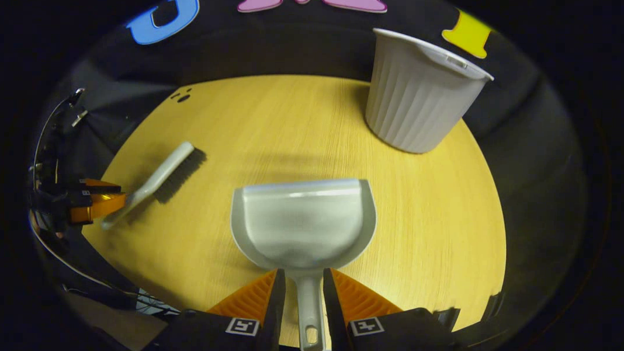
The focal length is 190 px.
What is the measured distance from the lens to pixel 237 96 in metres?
0.481

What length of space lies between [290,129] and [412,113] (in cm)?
24.7

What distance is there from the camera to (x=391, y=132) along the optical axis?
0.331 meters

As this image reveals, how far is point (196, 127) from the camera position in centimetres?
40.6

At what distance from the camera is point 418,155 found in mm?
356

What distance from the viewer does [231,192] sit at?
29.8cm

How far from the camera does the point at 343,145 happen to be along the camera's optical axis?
1.195 ft

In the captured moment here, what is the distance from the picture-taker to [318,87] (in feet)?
1.647

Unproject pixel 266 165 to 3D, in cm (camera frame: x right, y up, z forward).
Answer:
(-8.2, 2.1, 33.3)

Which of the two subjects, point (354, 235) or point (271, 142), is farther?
point (271, 142)

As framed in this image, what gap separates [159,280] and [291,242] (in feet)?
0.849

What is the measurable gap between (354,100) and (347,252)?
0.424 m

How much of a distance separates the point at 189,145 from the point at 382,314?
37.8 cm

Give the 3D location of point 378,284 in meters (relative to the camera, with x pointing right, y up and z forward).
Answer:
(0.098, -0.174, 0.214)

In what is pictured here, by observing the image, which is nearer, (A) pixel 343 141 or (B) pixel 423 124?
(B) pixel 423 124

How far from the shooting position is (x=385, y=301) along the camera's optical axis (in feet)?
0.277

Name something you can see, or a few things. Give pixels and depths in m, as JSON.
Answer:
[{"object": "broom", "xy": [165, 176], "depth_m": 0.253}, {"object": "ribbed white garbage bin", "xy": [417, 94], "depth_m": 0.226}, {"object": "grey dustpan", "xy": [304, 223], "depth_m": 0.261}]

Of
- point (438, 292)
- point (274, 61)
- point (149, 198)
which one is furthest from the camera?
point (274, 61)
